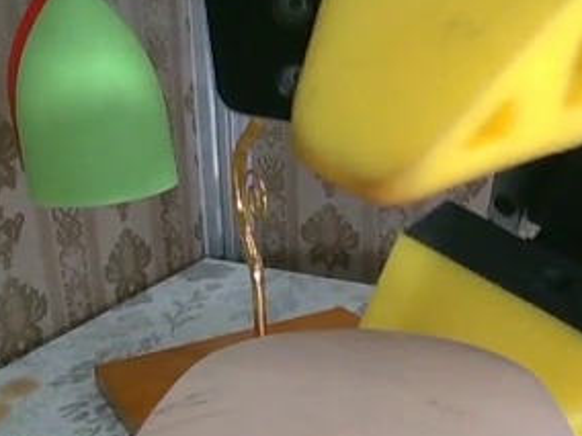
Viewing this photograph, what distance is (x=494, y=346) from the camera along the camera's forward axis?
0.144 meters

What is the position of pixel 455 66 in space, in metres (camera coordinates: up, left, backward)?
(0.014, -0.015, -0.074)

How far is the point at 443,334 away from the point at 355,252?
2.270 ft

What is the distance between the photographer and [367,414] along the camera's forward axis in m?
0.065

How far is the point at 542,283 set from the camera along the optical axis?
156 mm

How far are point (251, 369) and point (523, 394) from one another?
2.5 centimetres

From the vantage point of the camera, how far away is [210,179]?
86.4 cm

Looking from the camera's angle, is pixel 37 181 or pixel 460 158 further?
pixel 37 181

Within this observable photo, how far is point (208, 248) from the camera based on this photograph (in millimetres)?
886

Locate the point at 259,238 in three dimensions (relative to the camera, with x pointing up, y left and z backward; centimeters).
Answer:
(-2.4, 3.4, -89.2)

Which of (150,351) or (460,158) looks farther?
(150,351)

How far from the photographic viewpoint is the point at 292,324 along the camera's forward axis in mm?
650

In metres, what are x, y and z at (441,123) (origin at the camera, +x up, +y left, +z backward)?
(0.009, -0.014, -0.074)

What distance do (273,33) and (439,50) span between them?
4.33 inches

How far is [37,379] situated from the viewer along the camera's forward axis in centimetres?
60.2

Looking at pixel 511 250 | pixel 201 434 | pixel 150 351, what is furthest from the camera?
pixel 150 351

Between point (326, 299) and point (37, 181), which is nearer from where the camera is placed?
point (37, 181)

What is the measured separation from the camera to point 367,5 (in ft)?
0.265

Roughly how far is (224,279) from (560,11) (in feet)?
2.410

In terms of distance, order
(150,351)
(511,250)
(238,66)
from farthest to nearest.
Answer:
(150,351), (238,66), (511,250)

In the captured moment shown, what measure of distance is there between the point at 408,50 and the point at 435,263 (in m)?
0.088

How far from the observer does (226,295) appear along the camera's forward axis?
0.752 metres

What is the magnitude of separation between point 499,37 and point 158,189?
0.383 meters
